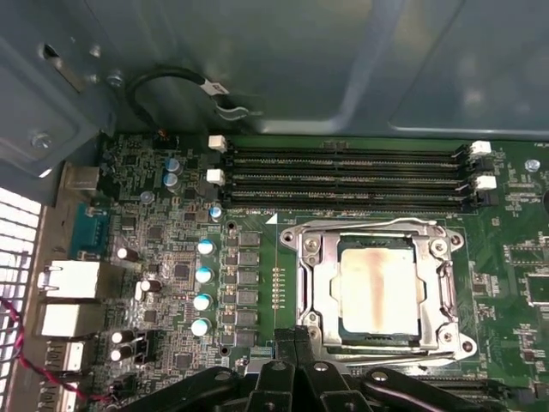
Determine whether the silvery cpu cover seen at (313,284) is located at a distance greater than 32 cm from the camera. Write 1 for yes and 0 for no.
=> 0
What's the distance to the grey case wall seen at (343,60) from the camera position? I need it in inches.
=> 6 in
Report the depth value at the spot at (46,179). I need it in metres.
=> 0.16 m
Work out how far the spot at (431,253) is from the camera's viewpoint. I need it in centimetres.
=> 18 cm
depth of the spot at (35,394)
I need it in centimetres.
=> 15 cm
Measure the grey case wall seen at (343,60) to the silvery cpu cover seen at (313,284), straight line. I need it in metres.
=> 0.11 m
